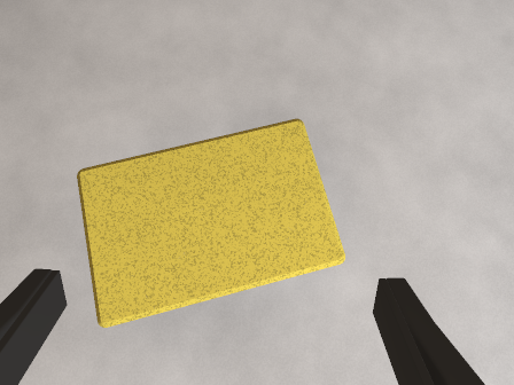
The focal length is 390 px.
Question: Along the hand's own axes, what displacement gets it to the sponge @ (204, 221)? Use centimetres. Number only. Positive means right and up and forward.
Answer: (-1.0, +0.2, +4.0)

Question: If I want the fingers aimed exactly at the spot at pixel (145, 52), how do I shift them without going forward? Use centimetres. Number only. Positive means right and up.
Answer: (-5.2, +5.9)

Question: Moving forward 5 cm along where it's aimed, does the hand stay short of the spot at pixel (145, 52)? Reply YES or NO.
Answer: YES

